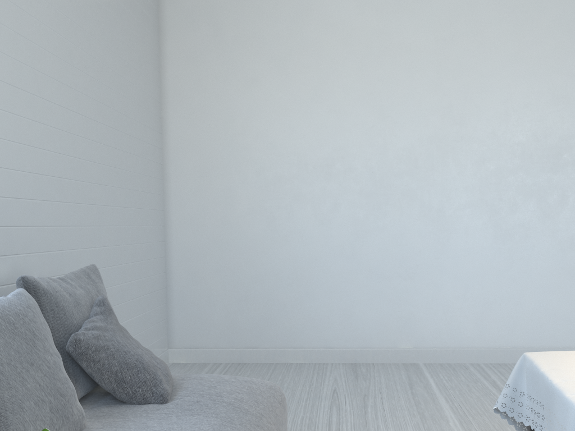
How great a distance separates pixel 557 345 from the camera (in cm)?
439

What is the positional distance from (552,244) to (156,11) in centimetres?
424

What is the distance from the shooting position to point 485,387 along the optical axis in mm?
3791

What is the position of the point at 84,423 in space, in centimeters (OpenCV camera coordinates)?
(-76, 74, 186)

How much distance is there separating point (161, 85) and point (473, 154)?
298cm

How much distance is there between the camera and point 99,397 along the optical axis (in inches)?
88.0

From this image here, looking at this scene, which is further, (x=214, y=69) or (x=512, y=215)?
(x=214, y=69)

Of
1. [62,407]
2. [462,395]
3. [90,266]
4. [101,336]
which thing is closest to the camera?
[62,407]

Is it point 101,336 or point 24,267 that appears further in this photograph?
point 24,267

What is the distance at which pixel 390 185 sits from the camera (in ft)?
14.9

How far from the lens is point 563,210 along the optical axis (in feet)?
14.4

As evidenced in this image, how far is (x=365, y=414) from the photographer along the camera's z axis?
10.9ft

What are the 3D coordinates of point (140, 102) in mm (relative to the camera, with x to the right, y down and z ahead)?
(-1271, -1049, 4293)

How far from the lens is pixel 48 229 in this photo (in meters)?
2.90

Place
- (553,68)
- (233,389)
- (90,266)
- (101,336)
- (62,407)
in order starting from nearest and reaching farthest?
(62,407) → (101,336) → (233,389) → (90,266) → (553,68)

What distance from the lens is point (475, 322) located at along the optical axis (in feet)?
14.7

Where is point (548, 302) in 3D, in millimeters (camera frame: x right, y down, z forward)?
(2307, 692, 4404)

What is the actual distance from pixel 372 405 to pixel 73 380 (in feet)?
6.99

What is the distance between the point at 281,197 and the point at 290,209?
0.46ft

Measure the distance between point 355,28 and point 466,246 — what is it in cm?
224

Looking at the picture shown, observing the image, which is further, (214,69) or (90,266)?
(214,69)

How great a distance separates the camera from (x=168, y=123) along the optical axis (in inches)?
188

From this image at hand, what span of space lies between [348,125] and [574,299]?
2.52m
